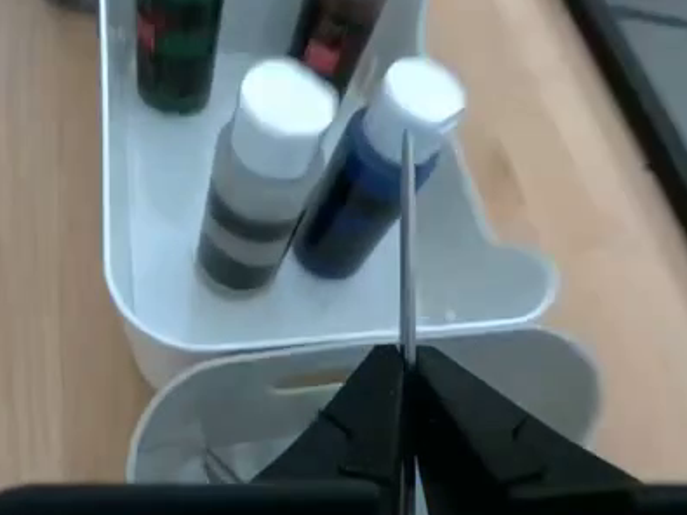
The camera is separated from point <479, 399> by 8.0 cm.
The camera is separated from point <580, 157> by 34.8 cm.
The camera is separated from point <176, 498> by 3.5 cm.
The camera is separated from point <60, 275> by 21.4 cm.
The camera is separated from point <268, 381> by 15.3 cm.
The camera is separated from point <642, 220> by 33.8 cm.
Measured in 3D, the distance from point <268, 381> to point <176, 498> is 12.1 cm.
